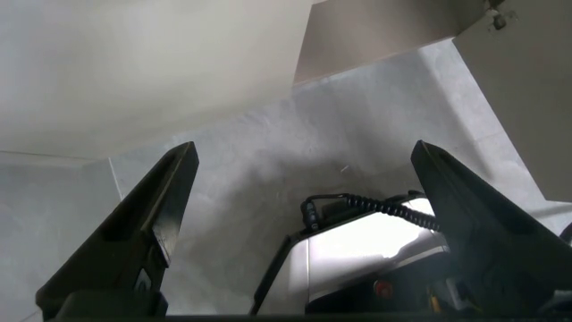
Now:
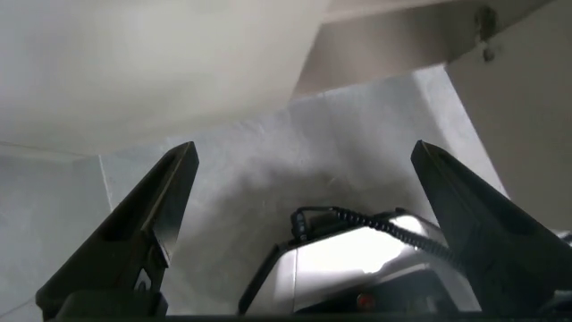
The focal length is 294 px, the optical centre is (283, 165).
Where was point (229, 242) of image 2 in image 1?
[242, 236]
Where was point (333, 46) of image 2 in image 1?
[334, 29]
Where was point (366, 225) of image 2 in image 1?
[378, 211]
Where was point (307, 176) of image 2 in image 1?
[317, 165]
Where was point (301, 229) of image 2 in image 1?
[312, 218]
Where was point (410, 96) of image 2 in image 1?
[418, 74]
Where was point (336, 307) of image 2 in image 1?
[353, 294]
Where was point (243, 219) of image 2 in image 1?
[255, 212]
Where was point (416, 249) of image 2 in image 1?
[433, 231]
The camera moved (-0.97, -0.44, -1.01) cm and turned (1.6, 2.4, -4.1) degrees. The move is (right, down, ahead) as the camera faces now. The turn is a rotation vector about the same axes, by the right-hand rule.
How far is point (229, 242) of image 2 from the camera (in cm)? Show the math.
Match in image 1: (242, 236)
Lens distortion: small
Corrected for the turn = (242, 236) rotated by (-1.6, -2.4, 4.1) degrees = (224, 242)
Disparity in x = 224 - 229 = -5 px, too small to triangulate
Depth by eye ≈ 70.2 cm
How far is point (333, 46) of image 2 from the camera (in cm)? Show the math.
Match in image 1: (334, 29)
Lens distortion: small
Corrected for the turn = (334, 29) rotated by (-1.6, -2.4, 4.1) degrees = (330, 43)
Disparity in x = 330 - 333 = -3 px, too small to triangulate
Depth by eye ≈ 63.0 cm
